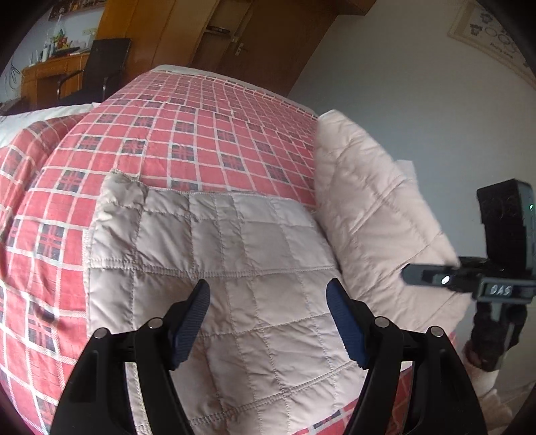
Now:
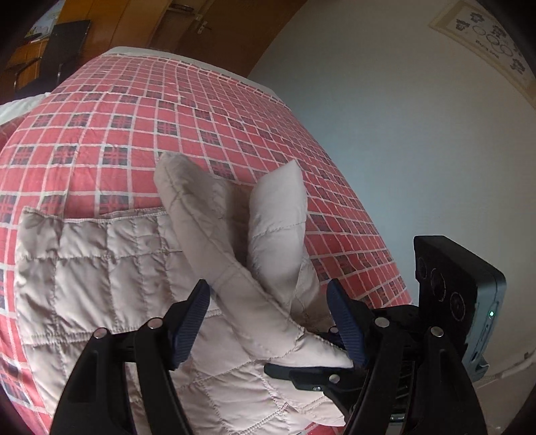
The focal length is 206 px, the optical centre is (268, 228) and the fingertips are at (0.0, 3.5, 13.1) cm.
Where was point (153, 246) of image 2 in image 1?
[230, 215]
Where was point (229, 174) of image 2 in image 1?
[284, 178]
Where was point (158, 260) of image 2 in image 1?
[235, 225]
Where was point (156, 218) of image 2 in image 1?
[232, 197]
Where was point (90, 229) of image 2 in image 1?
[175, 195]
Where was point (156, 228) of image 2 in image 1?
[232, 203]
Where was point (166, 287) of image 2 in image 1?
[241, 245]
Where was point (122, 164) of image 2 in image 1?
[190, 159]
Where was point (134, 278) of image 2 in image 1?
[213, 234]
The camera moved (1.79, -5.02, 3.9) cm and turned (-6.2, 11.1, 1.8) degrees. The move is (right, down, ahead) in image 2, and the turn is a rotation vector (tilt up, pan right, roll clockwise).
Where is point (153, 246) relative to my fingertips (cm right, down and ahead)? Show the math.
In image 1: (230, 215)
Lens distortion: significant, but it mostly cancels in the depth
With the camera's turn undone = (230, 215) rotated by (6.2, -11.1, -1.8) degrees = (185, 193)
Parallax in y = 193 − 246 = -53 px
Pixels from centre = 193 − 228 = -35 px
Depth = (focal length × move down − pixels from centre × move ahead) ÷ parallax = (206 × (-5.02) − (-35) × 3.9) ÷ (-53) = (-1034.12 − (-136.5)) ÷ (-53) = -897.62 ÷ (-53) = 16.9 cm
Right of the camera ≈ -10.6 cm
Down from the camera ≈ 1.7 cm
From the fingertips = (right, down, depth) − fingertips = (-10.6, 1.7, 16.9) − (0.0, 3.5, 13.1) = (-10.6, -1.8, 3.8) cm
Between the fingers? no
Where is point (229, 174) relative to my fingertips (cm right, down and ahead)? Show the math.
In image 1: (284, 178)
Lens distortion: small
With the camera's turn undone = (284, 178) rotated by (6.2, -11.1, -1.8) degrees = (242, 153)
Parallax in y = 153 − 174 = -21 px
Pixels from centre = 153 − 228 = -75 px
Depth = (focal length × move down − pixels from centre × move ahead) ÷ parallax = (206 × (-5.02) − (-75) × 3.9) ÷ (-21) = (-1034.12 − (-292.5)) ÷ (-21) = -741.62 ÷ (-21) = 35.3 cm
Right of the camera ≈ -6.7 cm
Down from the camera ≈ -9.5 cm
From the fingertips = (right, down, depth) − fingertips = (-6.7, -9.5, 35.3) − (0.0, 3.5, 13.1) = (-6.7, -13.0, 22.2) cm
Between the fingers? no
